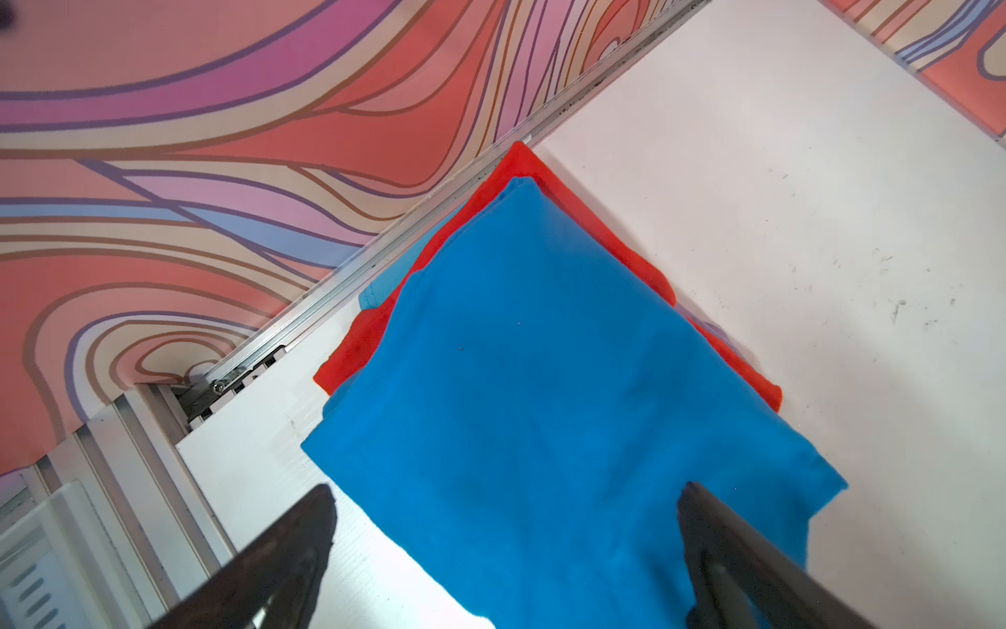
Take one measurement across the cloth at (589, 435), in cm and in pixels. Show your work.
Physical size ≈ 18.2 cm
Edge pixels: (442, 584), (696, 329)
Size in the image = sqrt((696 - 442)^2 + (584 - 329)^2) = 360 px
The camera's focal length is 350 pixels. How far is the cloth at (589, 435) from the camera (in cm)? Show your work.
Depth = focal length * physical size / size in the image = 350 * 18.2 / 360 = 17.7 cm
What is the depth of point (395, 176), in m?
0.304
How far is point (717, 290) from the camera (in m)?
0.296
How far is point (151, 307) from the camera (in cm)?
23.0
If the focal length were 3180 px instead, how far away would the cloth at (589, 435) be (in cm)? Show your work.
Depth = focal length * physical size / size in the image = 3180 * 18.2 / 360 = 160.8 cm
